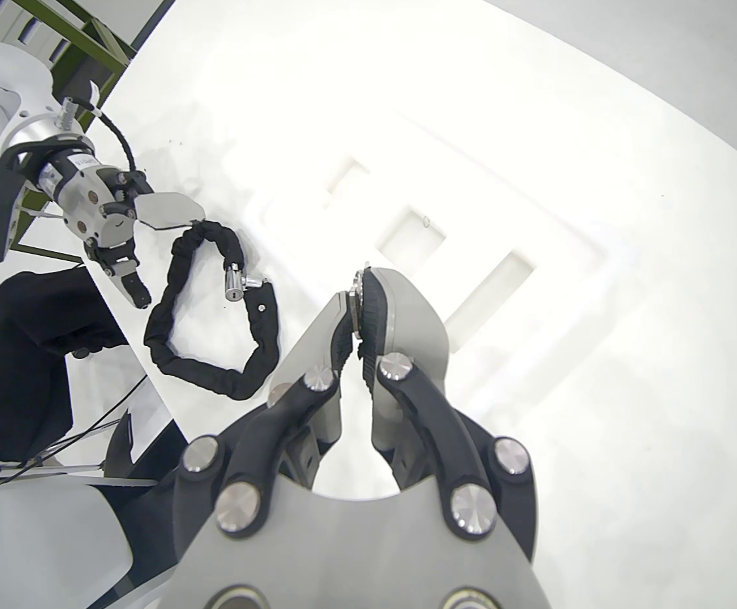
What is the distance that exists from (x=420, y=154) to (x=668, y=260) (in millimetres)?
224

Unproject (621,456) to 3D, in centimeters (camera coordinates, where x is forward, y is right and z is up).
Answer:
(24.2, 20.3, -12.4)

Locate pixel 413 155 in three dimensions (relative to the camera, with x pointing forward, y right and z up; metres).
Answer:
(0.278, 0.038, 0.134)

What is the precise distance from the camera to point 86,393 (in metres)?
1.309

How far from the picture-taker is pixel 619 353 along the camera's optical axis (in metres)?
0.247

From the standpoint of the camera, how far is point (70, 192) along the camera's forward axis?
26.6cm

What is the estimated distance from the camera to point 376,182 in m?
0.289

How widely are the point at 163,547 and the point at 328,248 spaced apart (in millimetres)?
704

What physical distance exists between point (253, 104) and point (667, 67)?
454 millimetres

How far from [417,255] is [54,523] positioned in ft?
1.710

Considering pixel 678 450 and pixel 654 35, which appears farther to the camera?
pixel 654 35

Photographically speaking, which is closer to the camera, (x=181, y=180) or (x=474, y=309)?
(x=474, y=309)

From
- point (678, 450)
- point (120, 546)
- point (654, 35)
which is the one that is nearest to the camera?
point (678, 450)

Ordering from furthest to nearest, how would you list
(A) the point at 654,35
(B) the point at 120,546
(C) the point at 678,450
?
(B) the point at 120,546 > (A) the point at 654,35 > (C) the point at 678,450

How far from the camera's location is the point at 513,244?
24.7cm

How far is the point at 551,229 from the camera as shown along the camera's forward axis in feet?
0.777

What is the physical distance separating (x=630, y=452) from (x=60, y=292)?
857 millimetres

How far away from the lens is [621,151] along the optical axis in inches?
9.92

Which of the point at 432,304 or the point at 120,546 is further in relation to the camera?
the point at 120,546

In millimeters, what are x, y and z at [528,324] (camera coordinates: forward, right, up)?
(239, 121, -17)

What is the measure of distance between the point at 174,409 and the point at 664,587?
0.527 m

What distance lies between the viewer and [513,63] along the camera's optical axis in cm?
28.5

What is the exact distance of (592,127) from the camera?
10.25 inches
